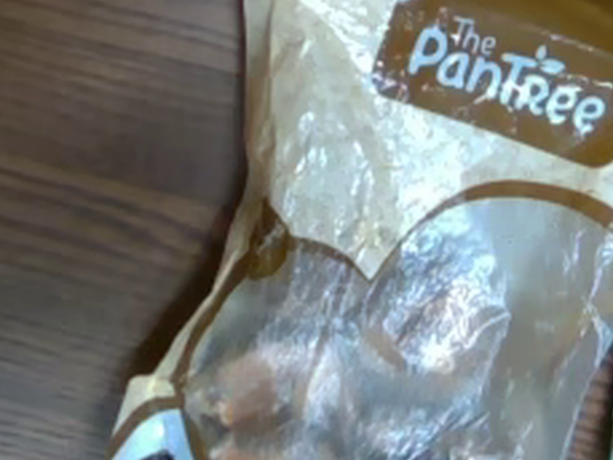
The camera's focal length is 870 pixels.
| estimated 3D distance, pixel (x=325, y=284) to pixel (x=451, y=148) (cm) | 5 |
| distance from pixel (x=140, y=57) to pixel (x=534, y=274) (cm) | 13 |
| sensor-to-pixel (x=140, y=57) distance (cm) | 25 |
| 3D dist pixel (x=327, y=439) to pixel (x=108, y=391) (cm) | 7 |
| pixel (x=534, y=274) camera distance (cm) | 24 |
